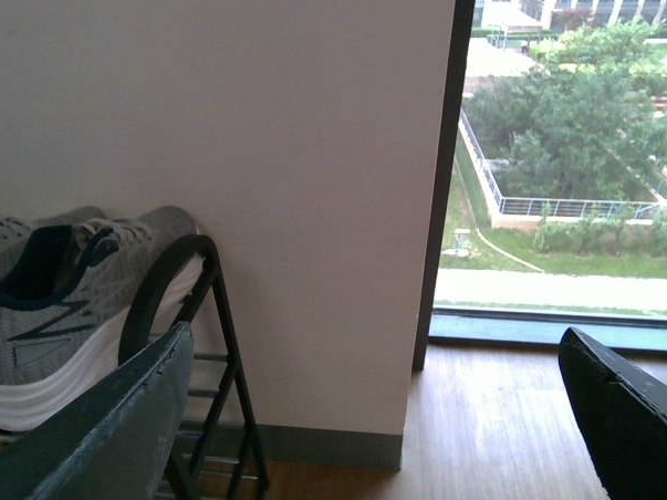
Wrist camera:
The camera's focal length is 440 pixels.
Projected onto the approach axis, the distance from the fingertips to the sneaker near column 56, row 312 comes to 17.0 cm.
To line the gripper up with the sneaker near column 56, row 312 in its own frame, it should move 21.3 cm left and 13.3 cm down.
